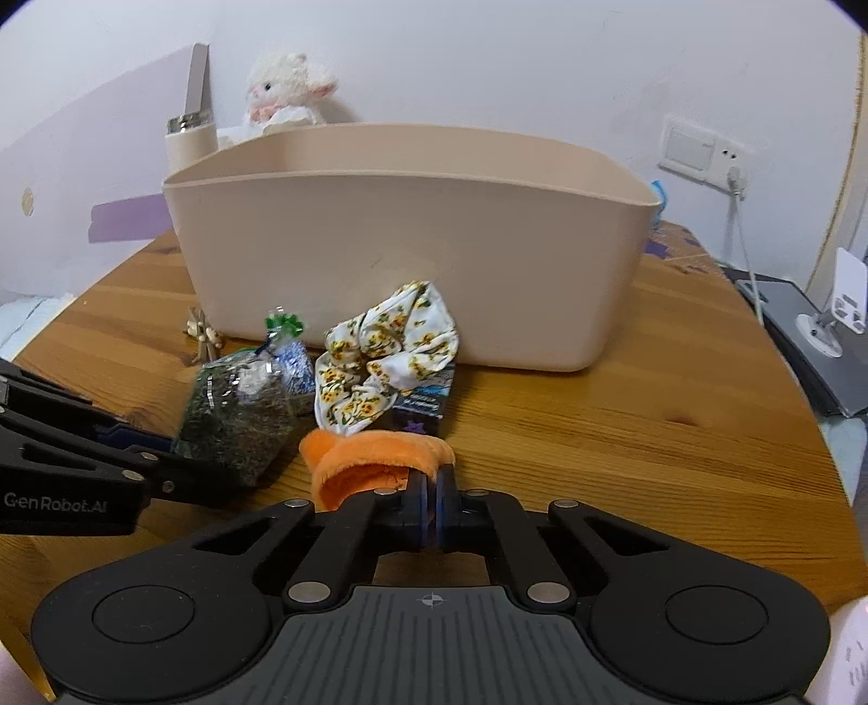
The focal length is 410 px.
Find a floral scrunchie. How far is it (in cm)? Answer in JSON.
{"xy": [408, 336], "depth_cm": 19.4}
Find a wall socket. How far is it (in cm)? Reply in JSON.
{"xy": [697, 153], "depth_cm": 46.0}
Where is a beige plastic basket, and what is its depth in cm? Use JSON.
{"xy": [529, 234], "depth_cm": 17.4}
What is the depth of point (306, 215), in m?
0.177
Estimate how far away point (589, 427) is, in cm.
21.9
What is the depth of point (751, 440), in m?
0.213
